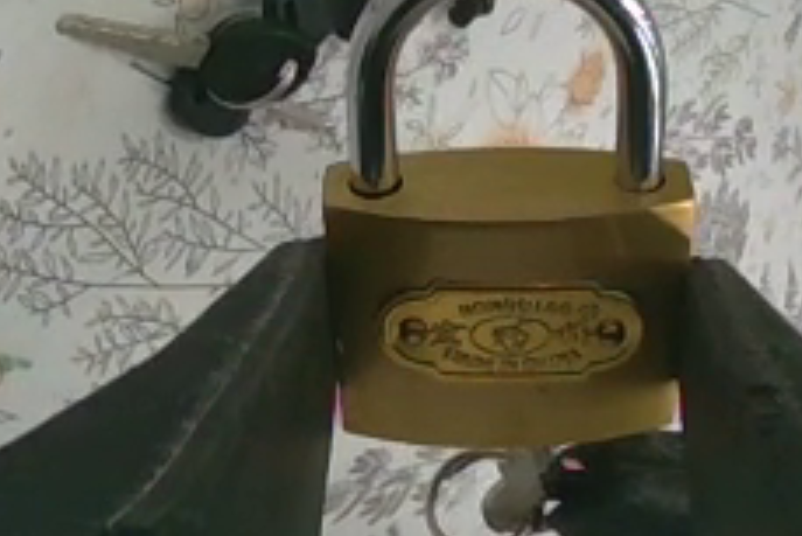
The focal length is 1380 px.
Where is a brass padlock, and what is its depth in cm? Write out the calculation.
Position in the image: (502, 282)
Endpoints: (327, 190), (691, 190)
Apparent span = 691 − 327 = 364 px
Real span ≈ 3.7 cm
Distance = focal length × real span / apparent span = 1380 × 3.7 / 364 = 14.0 cm
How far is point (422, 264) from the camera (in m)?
0.14
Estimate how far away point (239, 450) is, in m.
0.09
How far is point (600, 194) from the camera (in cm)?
13.7
